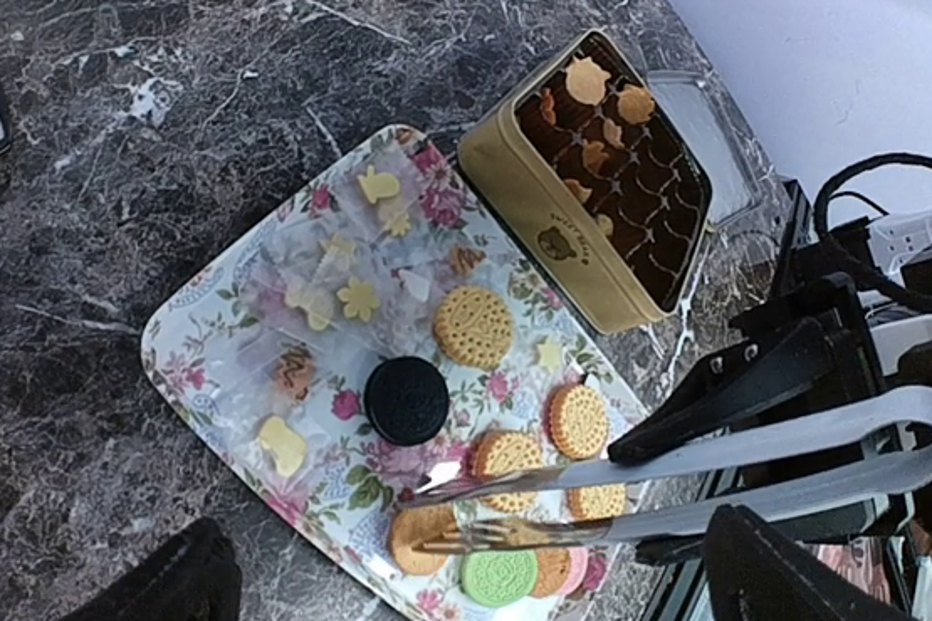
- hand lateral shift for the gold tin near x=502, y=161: 2.2cm to the right
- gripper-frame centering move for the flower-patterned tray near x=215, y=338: 11.6cm to the left, 5.2cm down
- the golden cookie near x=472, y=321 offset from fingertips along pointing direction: 21.8cm
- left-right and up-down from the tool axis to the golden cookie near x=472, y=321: 0.3cm to the right, 8.4cm down
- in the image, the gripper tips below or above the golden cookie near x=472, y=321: below
